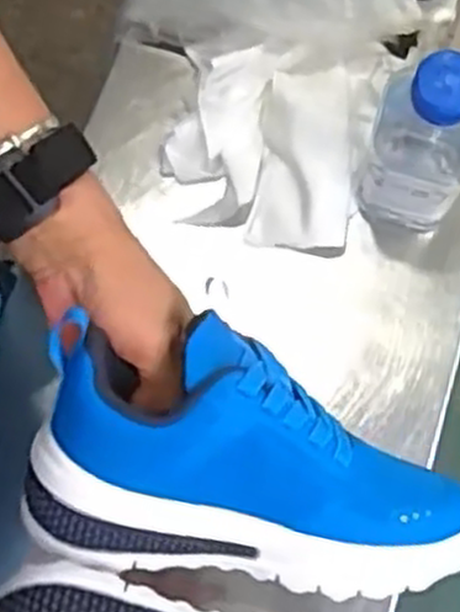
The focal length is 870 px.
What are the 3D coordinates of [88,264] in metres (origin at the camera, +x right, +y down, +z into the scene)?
(-0.062, -0.019, 0.393)

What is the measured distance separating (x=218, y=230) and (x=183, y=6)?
148 mm

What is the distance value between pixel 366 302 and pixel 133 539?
0.209 m

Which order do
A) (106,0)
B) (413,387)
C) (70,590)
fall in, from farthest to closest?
(106,0), (413,387), (70,590)

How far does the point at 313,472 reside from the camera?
15.01 inches

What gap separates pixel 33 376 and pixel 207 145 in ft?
0.559

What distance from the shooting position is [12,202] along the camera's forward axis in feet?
1.279

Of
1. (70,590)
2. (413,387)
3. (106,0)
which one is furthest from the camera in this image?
(106,0)

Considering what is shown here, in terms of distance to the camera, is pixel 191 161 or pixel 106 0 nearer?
pixel 191 161

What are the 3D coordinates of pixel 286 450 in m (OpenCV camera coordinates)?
(0.024, 0.060, 0.380)

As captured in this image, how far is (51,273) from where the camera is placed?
407 mm

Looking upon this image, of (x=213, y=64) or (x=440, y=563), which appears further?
(x=213, y=64)

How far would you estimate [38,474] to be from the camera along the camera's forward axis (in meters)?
0.387

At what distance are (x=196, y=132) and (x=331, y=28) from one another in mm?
103

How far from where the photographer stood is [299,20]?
50.7 cm

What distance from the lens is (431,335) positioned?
515mm

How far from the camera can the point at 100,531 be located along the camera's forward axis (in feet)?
1.255

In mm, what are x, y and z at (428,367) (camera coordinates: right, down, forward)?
(116, 36, 513)

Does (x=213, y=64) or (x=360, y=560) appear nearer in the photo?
(x=360, y=560)

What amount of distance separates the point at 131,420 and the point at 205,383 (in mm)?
34

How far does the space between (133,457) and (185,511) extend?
3.3 cm

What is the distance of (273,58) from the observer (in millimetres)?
528

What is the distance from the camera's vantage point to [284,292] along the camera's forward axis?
0.534 m
